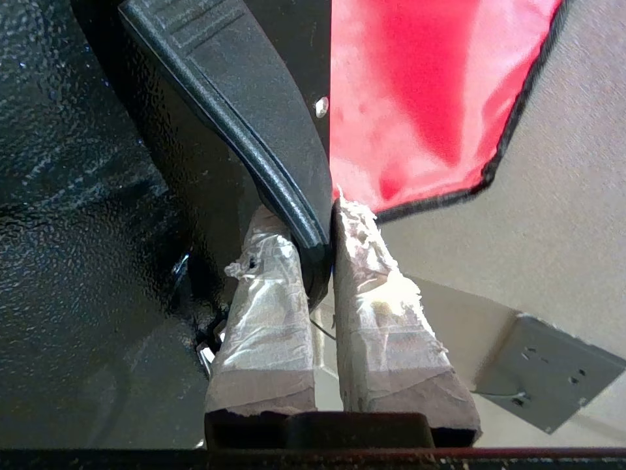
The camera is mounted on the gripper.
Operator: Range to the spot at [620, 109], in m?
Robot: Approx. 0.278 m.
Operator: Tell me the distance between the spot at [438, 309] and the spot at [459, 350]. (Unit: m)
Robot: Approx. 0.065 m.
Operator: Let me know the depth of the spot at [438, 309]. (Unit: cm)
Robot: Approx. 48.9 cm.
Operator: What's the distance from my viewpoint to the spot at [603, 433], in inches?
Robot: Approx. 18.7 in.
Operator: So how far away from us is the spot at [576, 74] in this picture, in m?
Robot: Approx. 0.277 m.
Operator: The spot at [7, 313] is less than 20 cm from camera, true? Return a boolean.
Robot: True
